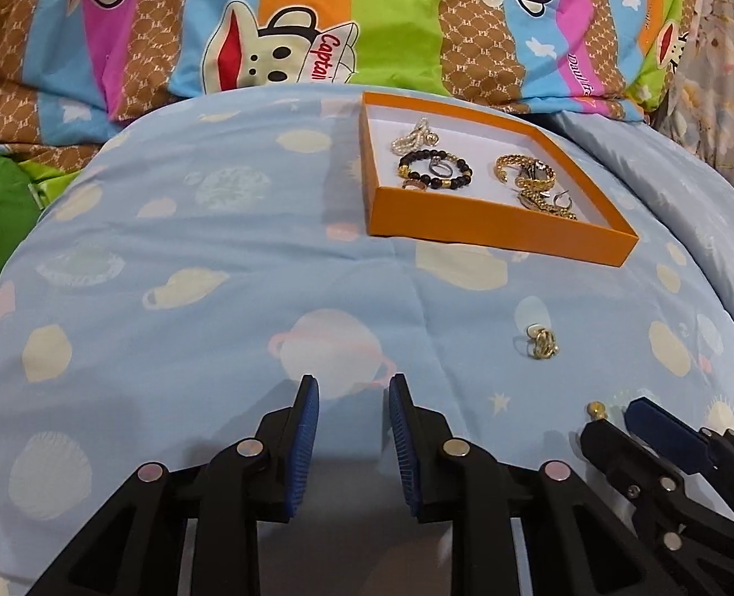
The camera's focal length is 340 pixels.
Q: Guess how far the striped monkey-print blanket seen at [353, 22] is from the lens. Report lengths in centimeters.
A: 36.2 cm
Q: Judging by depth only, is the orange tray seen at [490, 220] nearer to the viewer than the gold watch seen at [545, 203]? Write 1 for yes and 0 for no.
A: 1
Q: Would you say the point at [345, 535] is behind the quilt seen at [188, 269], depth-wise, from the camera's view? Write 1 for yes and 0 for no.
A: 0
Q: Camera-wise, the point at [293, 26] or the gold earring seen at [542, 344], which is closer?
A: the gold earring seen at [542, 344]
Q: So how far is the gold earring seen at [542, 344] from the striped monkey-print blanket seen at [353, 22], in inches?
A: 18.7 in
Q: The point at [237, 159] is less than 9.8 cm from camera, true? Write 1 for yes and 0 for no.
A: 0
